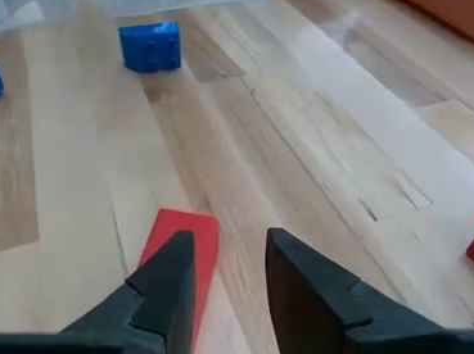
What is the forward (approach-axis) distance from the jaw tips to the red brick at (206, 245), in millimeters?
72 mm.
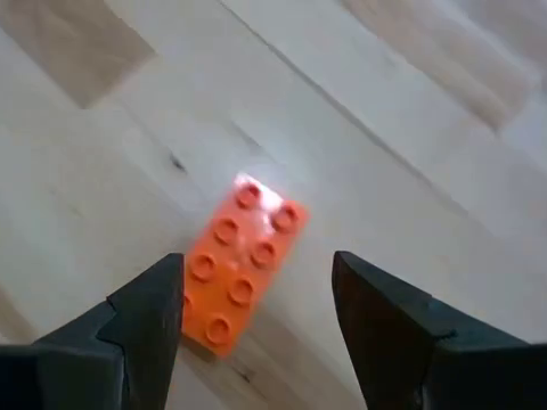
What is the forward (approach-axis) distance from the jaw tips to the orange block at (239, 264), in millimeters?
27 mm.
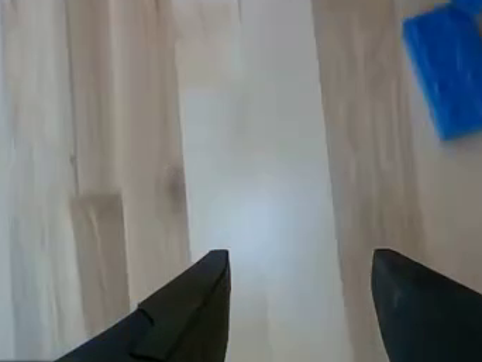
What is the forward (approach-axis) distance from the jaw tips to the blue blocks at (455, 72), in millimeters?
137 mm.
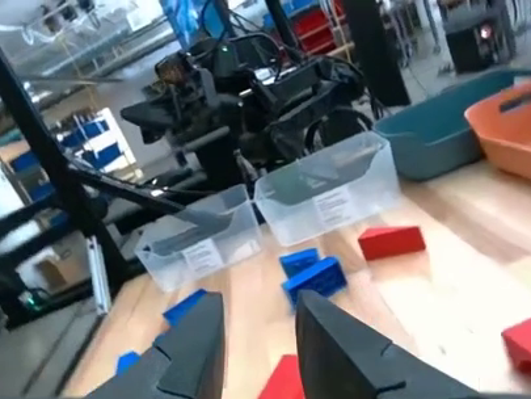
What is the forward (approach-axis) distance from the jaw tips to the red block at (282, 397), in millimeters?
154 mm.
